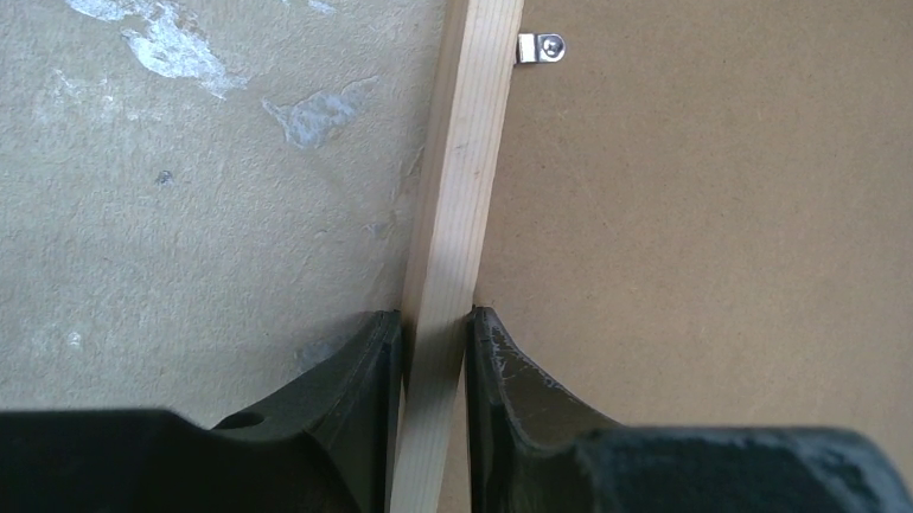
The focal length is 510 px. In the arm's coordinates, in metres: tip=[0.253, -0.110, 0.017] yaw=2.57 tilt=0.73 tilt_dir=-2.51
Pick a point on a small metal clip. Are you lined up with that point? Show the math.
Small metal clip: at (541, 45)
Going straight down, the gripper lands at: (436, 319)
Error right in the image ≈ 0.032 m
Error up in the image ≈ 0.079 m
Image right, in the arm's axes = (cos(yaw), sin(yaw)) = (cos(2.57), sin(2.57)) = (-0.841, 0.541)
Image up, in the arm's axes = (-sin(yaw), cos(yaw)) = (-0.541, -0.841)
Move = error right × image right + error up × image up = 0.032 × (-0.841, 0.541) + 0.079 × (-0.541, -0.841) = (-0.070, -0.049) m
New position = tip + move = (0.253, -0.110) + (-0.070, -0.049) = (0.183, -0.159) m
Distance to move = √((-0.070)² + (-0.049)²) = 0.085 m
Lined up (within 0.02 m)? 0.085 ≥ 0.02, so no
